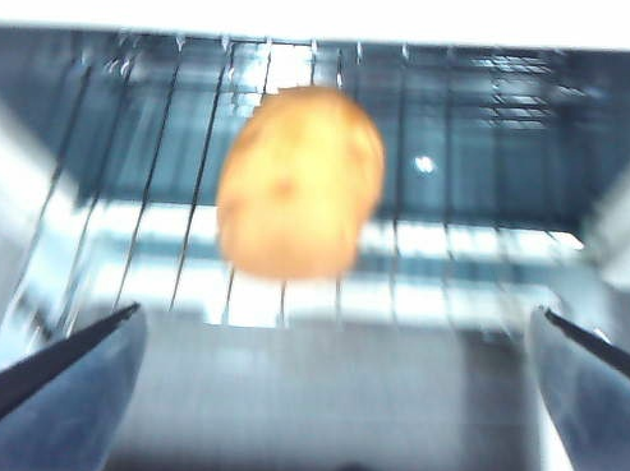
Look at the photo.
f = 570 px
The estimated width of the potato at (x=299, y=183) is 6.3 centimetres.
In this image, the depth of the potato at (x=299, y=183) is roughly 20.5 centimetres.
